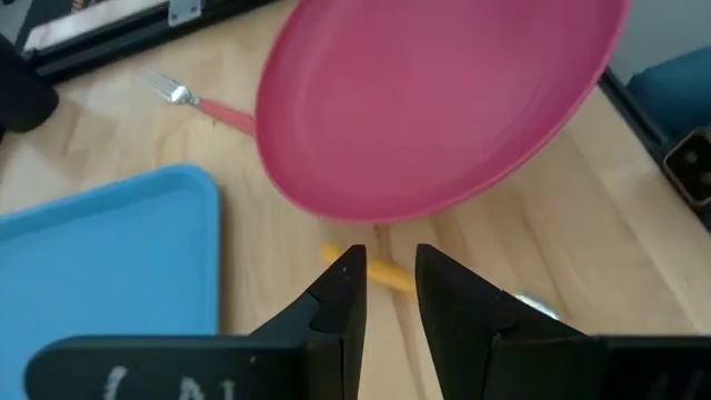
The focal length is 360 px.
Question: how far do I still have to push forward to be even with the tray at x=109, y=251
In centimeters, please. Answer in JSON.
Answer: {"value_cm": 23.4}

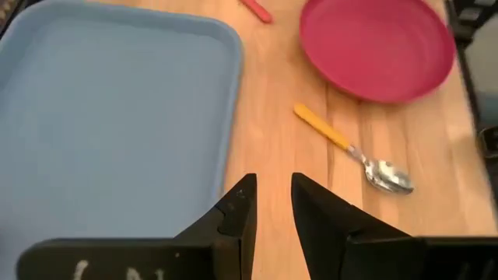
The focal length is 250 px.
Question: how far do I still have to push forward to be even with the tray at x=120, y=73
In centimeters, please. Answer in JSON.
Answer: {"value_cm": 30.1}

